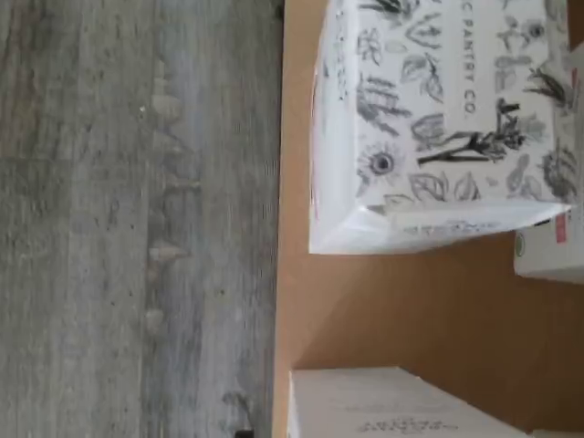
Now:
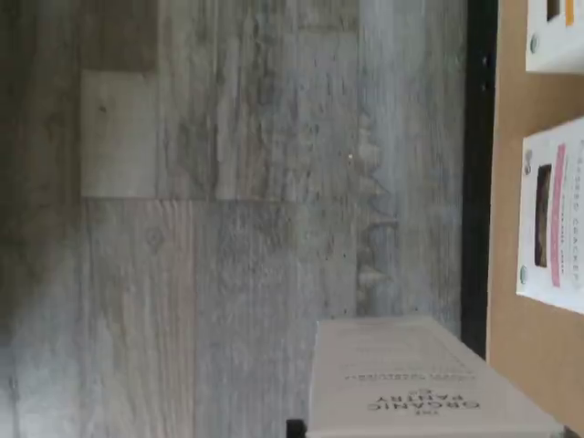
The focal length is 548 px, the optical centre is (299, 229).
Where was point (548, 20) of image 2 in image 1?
out of view
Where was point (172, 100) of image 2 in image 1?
out of view
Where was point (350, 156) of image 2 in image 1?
[143, 108]
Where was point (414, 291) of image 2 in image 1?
[220, 269]
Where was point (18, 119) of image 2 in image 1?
out of view
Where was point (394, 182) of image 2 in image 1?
[196, 138]
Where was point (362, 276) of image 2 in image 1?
[154, 250]
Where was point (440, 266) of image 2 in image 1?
[252, 239]
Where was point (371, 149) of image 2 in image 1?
[169, 100]
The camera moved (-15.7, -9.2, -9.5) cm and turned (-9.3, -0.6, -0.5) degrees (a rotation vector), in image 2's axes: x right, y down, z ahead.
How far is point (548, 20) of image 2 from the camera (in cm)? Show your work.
In image 1: out of view, so can't triangulate
Estimated depth ≈ 38.7 cm
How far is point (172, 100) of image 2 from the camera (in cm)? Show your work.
In image 1: out of view, so can't triangulate
Estimated depth ≈ 47.7 cm
